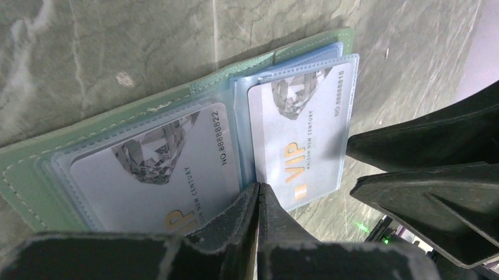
Could you work out how far sideways the hand needs to shift to line up with the card holder at pixel x=31, y=158? Answer in a sentence.
To line the gripper up with the card holder at pixel x=31, y=158, it needs to move 6.0cm left.
